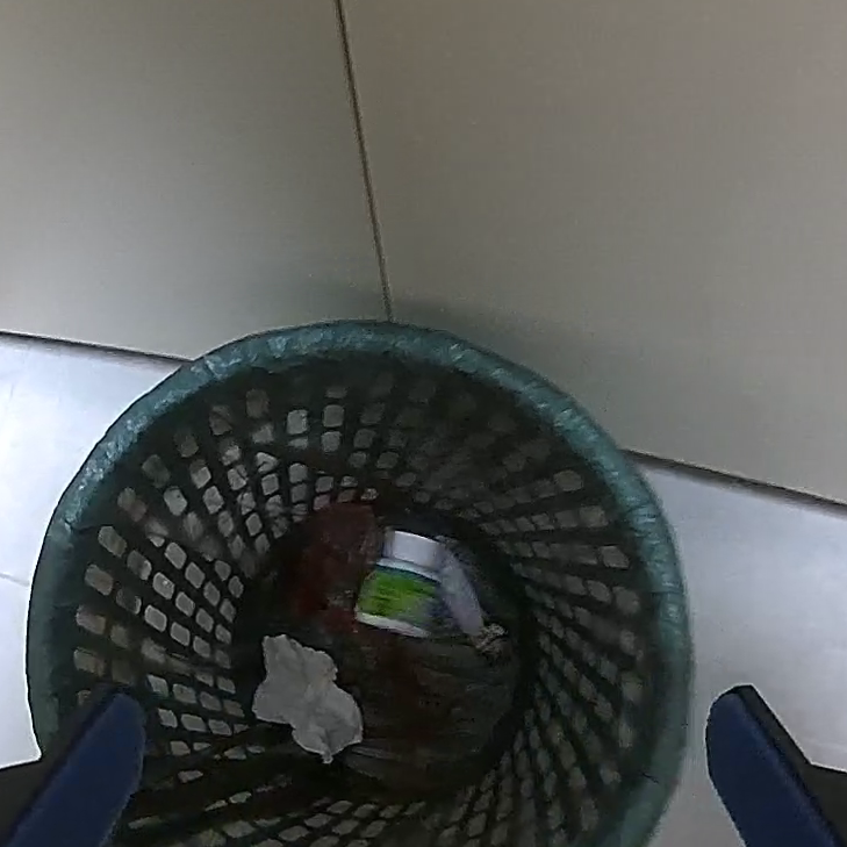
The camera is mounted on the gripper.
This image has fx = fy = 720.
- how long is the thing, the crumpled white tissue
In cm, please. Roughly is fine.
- 8 centimetres
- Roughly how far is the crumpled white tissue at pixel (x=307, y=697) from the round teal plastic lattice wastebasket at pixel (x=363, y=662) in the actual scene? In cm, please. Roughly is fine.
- 5 centimetres
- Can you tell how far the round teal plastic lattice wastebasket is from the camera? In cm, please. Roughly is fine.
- 49 centimetres
